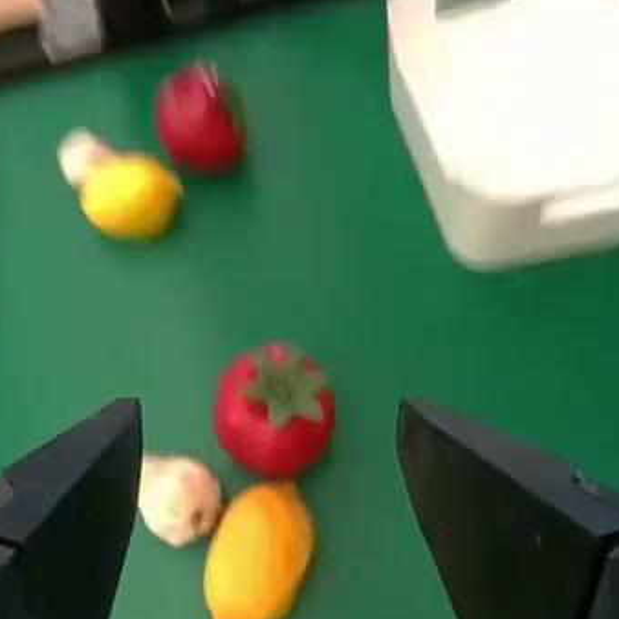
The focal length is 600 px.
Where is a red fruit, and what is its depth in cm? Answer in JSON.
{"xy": [277, 400], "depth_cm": 29.8}
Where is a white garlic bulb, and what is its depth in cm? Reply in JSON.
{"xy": [178, 500], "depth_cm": 30.6}
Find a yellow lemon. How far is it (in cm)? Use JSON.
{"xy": [264, 537], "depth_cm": 28.5}
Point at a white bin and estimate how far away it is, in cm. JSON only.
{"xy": [561, 112], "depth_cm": 33.2}
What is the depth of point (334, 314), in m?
0.384
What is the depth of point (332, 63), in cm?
48.5
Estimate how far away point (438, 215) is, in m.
0.394
